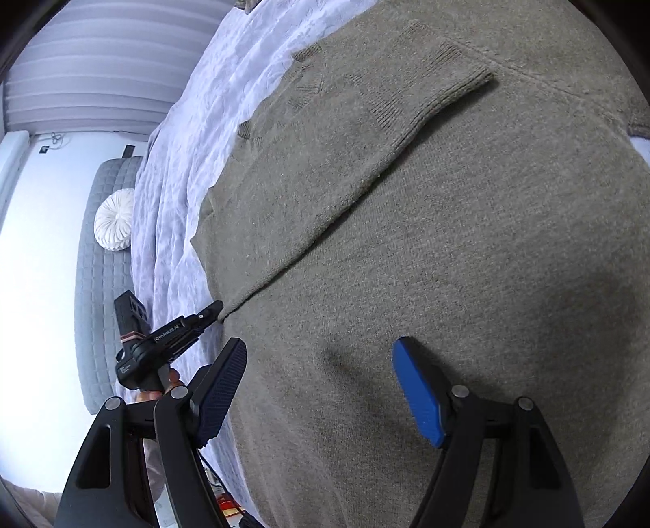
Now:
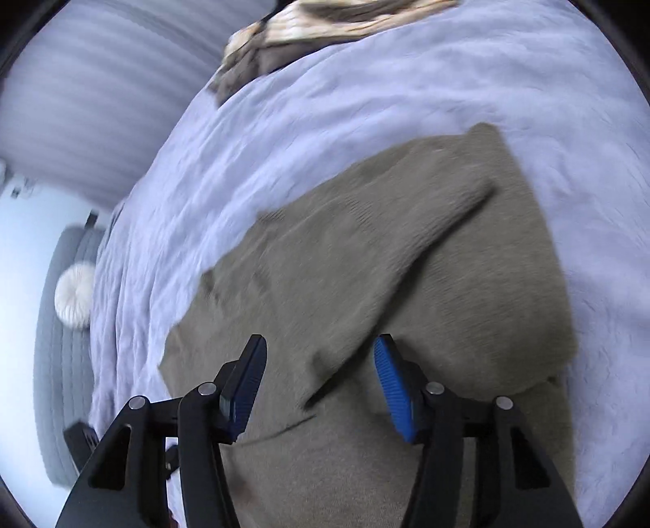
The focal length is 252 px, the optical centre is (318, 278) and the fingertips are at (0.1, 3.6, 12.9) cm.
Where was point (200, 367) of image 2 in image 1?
[230, 217]
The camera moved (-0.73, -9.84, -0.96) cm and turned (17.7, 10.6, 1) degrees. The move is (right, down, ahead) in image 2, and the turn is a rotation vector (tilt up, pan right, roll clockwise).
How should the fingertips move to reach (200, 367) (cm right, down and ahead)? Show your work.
In image 1: (230, 217)
Lens distortion: too large to triangulate
Depth by eye ≈ 27.0 cm
Right of the camera ≈ -14.5 cm
Down from the camera ≈ 10.9 cm
Offset = (right, down, depth) - fingertips = (-14.5, 10.9, 27.0) - (0.1, 3.6, 12.9) = (-14.6, 7.3, 14.1) cm
Would closing now pinch that exact spot? no
